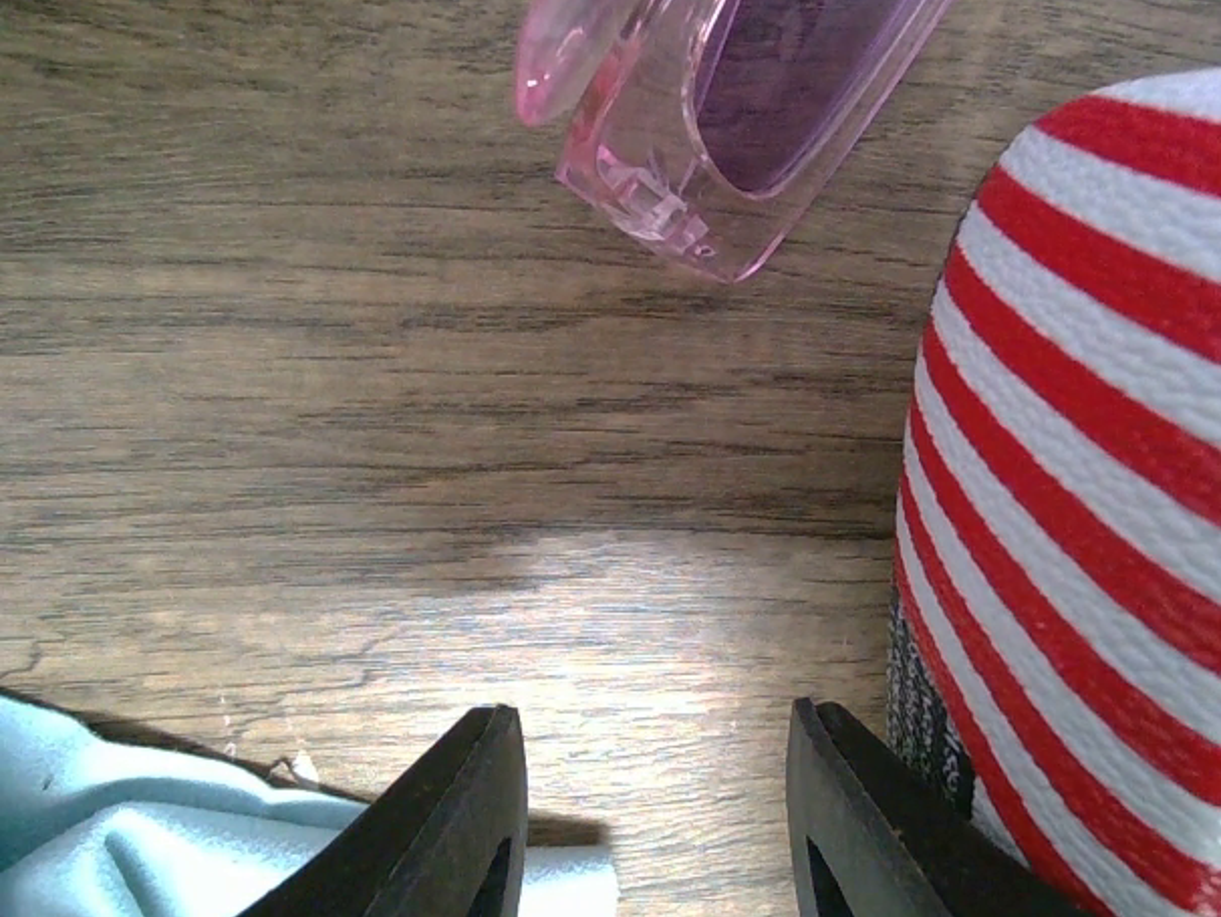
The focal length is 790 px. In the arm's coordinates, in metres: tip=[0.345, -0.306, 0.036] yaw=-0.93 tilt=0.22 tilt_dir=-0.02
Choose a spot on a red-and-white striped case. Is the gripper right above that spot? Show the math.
Red-and-white striped case: pixel (1095, 518)
Where the gripper would land: (632, 644)
Gap right in the picture: about 0.026 m
Gap up in the picture: about 0.039 m
Picture right, in the arm's axes = (cos(yaw), sin(yaw)) = (cos(-0.93), sin(-0.93)) = (0.598, -0.802)
Picture up, in the arm's axes = (-sin(yaw), cos(yaw)) = (0.802, 0.598)
Move = gap right * picture right + gap up * picture up = 0.026 * (0.598, -0.802) + 0.039 * (0.802, 0.598) = (0.047, 0.002) m
Goal = tip + move = (0.345, -0.306) + (0.047, 0.002) = (0.392, -0.304) m
Length of the move = sqrt(0.047^2 + 0.002^2) = 0.047 m
Lined up (within 0.02 m)? 0.047 >= 0.02, so no
